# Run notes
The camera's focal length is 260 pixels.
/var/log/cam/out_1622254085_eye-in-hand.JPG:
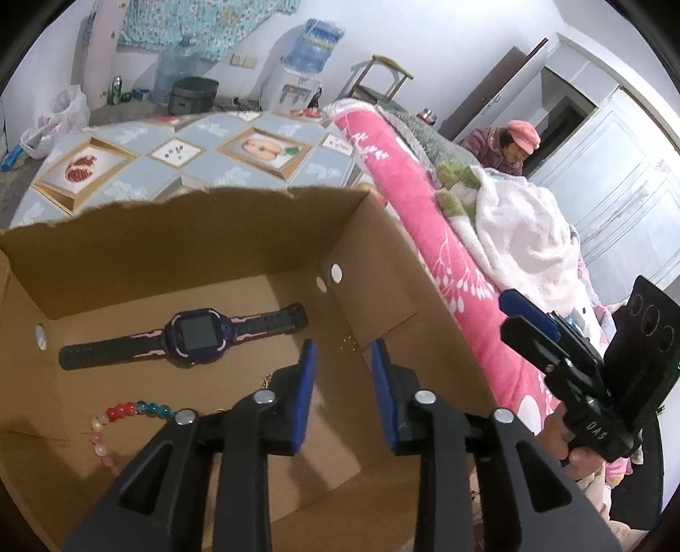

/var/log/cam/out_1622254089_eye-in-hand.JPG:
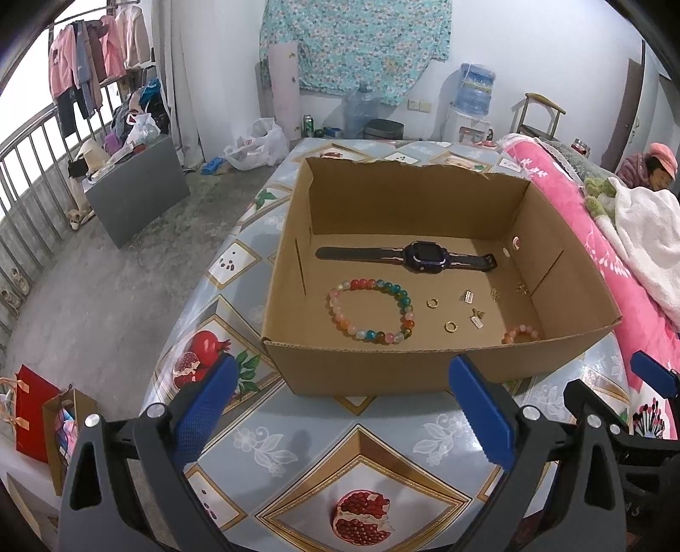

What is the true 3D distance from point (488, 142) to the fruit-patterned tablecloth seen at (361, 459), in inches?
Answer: 31.4 in
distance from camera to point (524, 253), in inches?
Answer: 11.6 in
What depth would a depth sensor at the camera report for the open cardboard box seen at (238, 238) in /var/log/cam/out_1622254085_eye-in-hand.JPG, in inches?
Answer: 7.1 in
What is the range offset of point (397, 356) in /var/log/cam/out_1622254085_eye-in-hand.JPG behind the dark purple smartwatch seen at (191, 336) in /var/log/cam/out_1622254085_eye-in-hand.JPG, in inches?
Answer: 1.7 in
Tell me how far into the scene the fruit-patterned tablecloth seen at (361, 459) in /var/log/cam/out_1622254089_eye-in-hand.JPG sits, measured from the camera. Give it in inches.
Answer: 7.1 in
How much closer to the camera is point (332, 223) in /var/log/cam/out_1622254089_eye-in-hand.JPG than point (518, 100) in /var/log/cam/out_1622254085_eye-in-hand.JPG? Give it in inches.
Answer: 55.3 in
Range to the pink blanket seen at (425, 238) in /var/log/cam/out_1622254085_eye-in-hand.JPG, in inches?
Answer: 16.2 in
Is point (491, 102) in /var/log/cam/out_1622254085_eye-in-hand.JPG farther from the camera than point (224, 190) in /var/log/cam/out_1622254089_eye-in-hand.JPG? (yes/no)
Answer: yes
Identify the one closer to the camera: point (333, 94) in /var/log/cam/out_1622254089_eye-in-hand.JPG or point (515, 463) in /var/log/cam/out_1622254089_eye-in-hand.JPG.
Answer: point (515, 463) in /var/log/cam/out_1622254089_eye-in-hand.JPG
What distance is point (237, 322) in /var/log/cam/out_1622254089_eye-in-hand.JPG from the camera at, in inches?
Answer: 10.3 in
